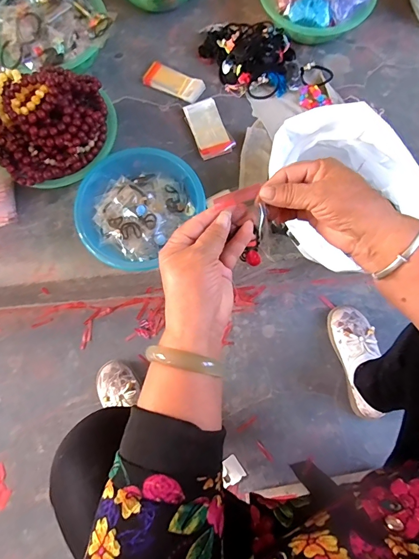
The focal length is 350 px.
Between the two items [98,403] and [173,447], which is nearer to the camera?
[173,447]

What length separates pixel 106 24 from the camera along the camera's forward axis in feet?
2.330

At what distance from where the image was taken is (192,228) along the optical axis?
1.058 feet

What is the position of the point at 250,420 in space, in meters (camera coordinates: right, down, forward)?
(0.090, 0.308, 0.761)

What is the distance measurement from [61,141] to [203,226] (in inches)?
16.31

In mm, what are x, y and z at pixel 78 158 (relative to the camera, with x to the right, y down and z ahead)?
(-236, -219, 626)

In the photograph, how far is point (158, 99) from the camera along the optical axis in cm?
74.9

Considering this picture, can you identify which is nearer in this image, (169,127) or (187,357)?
(187,357)

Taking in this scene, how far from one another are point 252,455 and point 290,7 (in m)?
0.936

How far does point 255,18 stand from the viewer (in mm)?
770

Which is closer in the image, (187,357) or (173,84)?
(187,357)

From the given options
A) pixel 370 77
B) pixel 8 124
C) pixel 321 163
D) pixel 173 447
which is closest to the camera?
pixel 173 447

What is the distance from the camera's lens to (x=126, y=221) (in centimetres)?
60.8

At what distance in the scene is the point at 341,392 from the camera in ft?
2.564

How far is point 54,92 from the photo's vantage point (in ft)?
1.915

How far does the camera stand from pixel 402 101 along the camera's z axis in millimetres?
719

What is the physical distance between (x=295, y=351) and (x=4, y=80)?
2.566ft

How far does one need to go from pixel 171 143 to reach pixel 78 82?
201 mm

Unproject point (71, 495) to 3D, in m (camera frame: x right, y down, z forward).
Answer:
(-0.125, 0.195, 0.315)

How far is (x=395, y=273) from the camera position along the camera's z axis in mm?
304

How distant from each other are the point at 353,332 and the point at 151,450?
60.3 cm

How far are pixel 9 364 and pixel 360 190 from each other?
2.744ft

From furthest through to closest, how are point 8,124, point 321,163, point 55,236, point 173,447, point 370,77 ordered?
point 370,77, point 55,236, point 8,124, point 321,163, point 173,447
